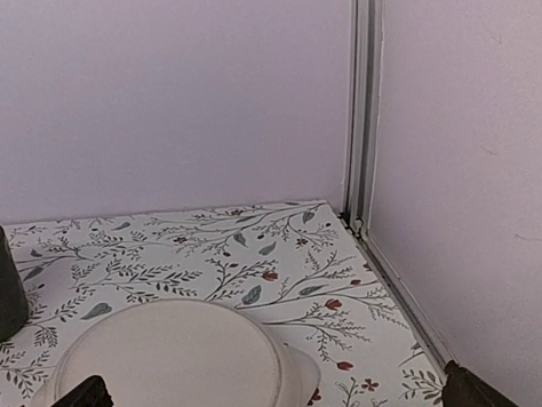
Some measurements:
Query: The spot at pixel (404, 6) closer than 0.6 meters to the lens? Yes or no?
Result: yes
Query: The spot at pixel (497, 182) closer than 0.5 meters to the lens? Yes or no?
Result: yes
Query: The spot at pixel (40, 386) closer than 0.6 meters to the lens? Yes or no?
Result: yes
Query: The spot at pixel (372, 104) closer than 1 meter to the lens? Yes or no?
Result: yes
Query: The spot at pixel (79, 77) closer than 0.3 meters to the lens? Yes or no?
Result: no
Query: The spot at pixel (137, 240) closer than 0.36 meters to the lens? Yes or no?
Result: no
